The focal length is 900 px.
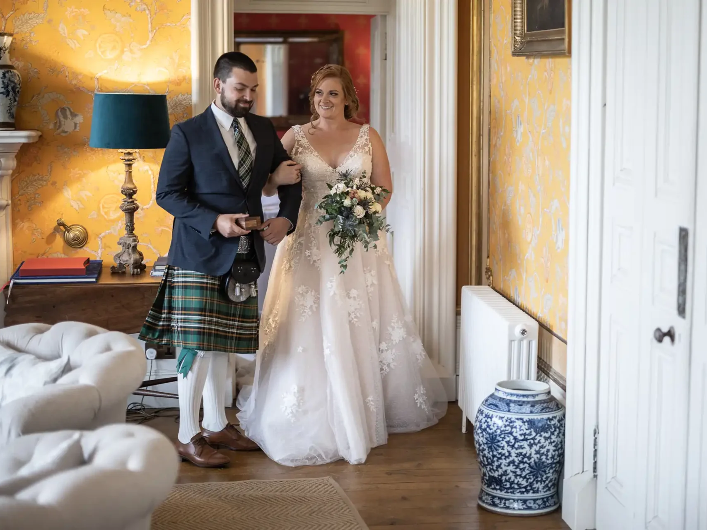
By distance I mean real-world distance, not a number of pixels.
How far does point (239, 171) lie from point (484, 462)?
5.09 ft

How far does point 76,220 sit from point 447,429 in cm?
220

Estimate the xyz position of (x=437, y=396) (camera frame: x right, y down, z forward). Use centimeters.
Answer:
(43, 67, 462)

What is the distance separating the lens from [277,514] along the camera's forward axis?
331 centimetres

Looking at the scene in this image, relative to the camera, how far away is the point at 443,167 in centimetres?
464

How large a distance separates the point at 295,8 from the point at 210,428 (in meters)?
2.36

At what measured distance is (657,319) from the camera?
8.46 ft

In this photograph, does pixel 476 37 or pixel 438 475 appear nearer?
pixel 438 475

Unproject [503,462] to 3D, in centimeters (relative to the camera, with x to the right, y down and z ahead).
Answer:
(54, 71, 326)

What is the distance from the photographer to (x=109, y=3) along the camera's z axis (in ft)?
15.3

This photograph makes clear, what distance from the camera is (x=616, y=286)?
288 centimetres

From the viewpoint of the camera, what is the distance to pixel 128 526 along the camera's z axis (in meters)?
1.63

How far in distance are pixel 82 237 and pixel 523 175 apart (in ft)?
7.62

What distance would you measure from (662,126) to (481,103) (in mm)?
2112

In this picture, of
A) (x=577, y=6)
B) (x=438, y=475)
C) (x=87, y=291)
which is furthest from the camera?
(x=87, y=291)

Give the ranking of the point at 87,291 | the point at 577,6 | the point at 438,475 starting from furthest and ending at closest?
the point at 87,291 > the point at 438,475 > the point at 577,6

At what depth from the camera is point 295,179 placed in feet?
13.1

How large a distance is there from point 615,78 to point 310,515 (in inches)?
72.4

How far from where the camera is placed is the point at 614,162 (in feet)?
9.41

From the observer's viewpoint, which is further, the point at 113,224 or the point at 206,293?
the point at 113,224

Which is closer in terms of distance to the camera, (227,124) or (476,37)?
(227,124)

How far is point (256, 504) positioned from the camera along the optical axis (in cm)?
339

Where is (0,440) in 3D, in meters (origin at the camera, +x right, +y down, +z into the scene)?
(-0.76, 0.38, 1.95)
